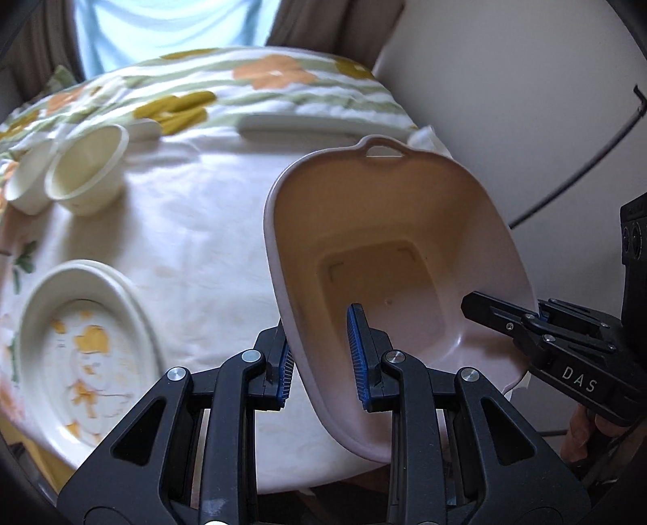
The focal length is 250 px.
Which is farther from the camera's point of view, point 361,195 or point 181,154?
point 181,154

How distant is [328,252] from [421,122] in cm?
96.2

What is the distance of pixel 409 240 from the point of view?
0.168 meters

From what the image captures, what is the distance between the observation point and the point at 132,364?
141 millimetres

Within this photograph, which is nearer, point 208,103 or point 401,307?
point 401,307

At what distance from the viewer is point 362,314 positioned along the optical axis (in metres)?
0.104

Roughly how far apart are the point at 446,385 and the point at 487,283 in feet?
0.335

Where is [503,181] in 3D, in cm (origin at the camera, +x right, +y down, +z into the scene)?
(53.0, -19.9, 57.9)

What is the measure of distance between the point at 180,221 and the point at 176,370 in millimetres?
188

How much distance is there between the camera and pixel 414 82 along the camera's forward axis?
83.8cm

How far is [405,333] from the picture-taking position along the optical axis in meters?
0.146

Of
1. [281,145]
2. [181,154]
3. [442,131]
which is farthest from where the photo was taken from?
[442,131]

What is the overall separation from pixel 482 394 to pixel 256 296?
0.596 feet

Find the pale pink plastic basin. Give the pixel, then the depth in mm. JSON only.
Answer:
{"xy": [404, 250], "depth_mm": 165}

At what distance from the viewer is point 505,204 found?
587mm

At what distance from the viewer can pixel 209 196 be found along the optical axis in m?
0.235

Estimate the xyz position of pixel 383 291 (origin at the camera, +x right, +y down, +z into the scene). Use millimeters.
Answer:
(38, 27, 154)

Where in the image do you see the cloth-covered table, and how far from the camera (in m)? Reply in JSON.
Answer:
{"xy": [194, 226], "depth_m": 0.216}

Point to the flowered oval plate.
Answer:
(81, 347)

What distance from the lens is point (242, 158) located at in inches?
10.55

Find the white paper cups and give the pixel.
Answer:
(85, 174)
